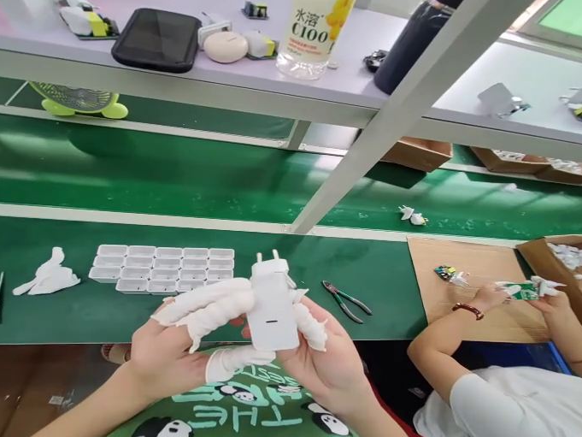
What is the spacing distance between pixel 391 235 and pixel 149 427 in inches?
31.57

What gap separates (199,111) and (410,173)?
83.6 cm

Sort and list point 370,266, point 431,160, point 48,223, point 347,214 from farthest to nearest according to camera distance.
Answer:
point 431,160 → point 347,214 → point 370,266 → point 48,223

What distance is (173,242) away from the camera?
1.998ft

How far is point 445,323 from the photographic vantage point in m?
0.634

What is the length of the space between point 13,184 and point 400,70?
0.973 metres

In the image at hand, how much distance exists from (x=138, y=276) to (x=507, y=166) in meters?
1.423

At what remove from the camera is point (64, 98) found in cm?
74.5

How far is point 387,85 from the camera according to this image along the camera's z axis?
40.2 centimetres

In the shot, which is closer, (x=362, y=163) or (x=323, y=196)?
(x=362, y=163)

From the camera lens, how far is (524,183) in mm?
1297

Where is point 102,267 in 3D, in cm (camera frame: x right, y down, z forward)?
(-39.2, 13.5, 50.8)

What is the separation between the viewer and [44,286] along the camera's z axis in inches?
19.44

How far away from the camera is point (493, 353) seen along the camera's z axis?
2.714 ft

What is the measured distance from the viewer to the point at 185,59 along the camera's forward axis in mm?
313

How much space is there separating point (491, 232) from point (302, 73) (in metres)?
0.955

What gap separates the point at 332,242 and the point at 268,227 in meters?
0.188

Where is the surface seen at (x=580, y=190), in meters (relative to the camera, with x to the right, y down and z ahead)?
(1.269, -0.150, 1.332)

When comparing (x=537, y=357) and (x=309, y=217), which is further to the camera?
(x=537, y=357)

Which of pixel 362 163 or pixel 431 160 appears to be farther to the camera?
pixel 431 160

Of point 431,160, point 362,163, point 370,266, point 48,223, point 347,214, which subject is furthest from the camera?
point 431,160

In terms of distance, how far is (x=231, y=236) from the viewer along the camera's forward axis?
658mm

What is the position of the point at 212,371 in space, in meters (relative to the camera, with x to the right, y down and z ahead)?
(-0.053, 0.139, 0.163)
